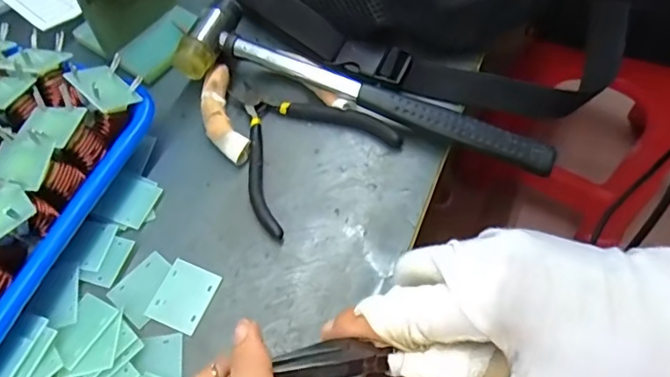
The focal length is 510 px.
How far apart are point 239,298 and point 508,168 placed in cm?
85.5

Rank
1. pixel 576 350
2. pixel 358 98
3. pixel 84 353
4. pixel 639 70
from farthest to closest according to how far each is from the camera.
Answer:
pixel 639 70, pixel 358 98, pixel 84 353, pixel 576 350

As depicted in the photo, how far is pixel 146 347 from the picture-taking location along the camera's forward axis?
26.7 cm

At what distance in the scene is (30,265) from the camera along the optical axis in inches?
10.35

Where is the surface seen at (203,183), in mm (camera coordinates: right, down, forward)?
(-83, -3, 322)

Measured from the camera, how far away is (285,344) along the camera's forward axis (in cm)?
26.9

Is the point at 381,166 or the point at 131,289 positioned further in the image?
the point at 381,166

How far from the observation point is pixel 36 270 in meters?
0.263

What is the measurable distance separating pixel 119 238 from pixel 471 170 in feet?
2.797

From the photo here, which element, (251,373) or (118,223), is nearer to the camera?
(251,373)

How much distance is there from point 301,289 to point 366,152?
0.099 metres

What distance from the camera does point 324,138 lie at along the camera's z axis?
0.339 meters

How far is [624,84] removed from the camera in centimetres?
82.5

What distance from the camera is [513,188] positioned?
1071mm

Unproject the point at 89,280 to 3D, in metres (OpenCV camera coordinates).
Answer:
(-0.136, 0.050, 0.284)

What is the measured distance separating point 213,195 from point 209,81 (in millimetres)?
80

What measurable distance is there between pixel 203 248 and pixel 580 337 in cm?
20.3

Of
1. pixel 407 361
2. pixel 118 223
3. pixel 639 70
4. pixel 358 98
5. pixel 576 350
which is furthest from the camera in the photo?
pixel 639 70

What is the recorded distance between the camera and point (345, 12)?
1.171 feet

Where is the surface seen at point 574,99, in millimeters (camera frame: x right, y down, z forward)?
(162, -60, 347)

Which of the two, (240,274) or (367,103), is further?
(367,103)

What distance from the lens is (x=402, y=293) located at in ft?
0.670

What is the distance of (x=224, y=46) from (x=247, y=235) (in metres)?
0.130
